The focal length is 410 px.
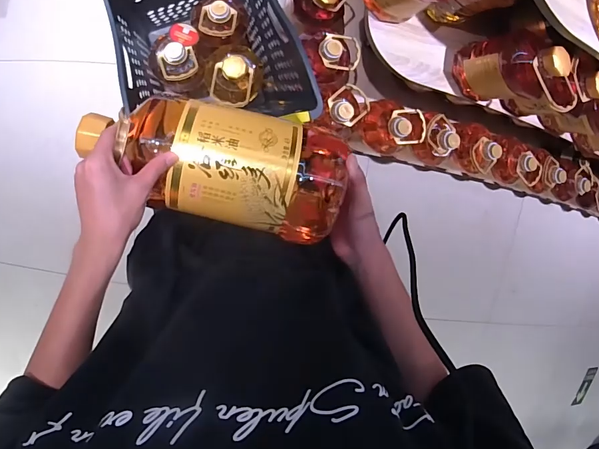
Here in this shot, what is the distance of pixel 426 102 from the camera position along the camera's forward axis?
1.347m

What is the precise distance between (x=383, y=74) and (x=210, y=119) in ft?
3.485

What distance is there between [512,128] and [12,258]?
2.273 meters

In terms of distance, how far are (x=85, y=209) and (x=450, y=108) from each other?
1275 millimetres

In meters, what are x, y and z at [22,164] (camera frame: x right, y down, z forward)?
(-1.187, -0.275, 1.487)

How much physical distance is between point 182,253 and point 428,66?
0.782 metres

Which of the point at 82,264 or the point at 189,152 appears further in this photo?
the point at 189,152

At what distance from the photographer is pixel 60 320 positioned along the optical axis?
1.187 ft

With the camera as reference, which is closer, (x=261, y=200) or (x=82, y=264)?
(x=82, y=264)

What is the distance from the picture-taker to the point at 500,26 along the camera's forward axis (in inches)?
37.08

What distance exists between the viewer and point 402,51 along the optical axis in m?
0.914

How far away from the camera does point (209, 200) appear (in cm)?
45.8

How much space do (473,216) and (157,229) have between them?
142.1cm

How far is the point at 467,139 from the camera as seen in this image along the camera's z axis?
1.335 m

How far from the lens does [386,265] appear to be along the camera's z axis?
1.661 ft

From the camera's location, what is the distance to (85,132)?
1.489 feet

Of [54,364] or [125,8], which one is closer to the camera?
[54,364]

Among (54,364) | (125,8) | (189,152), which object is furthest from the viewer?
(125,8)

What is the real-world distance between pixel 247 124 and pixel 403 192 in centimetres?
116.5

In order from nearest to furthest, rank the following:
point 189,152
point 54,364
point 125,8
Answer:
point 54,364
point 189,152
point 125,8

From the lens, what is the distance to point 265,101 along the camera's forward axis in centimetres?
129.6

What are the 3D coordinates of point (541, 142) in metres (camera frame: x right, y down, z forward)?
(1.017, -0.332, 1.464)

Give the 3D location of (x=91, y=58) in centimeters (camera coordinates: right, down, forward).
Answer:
(-84.5, -72.5, 148.8)
